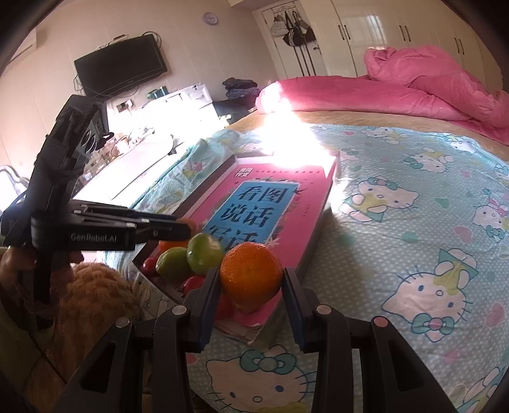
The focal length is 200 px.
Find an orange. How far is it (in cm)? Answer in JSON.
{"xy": [251, 271], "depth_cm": 10.1}
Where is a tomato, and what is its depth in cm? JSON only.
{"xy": [195, 281], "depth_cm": 19.0}
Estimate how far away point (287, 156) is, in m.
0.345
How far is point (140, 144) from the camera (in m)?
1.049
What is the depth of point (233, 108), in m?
1.557
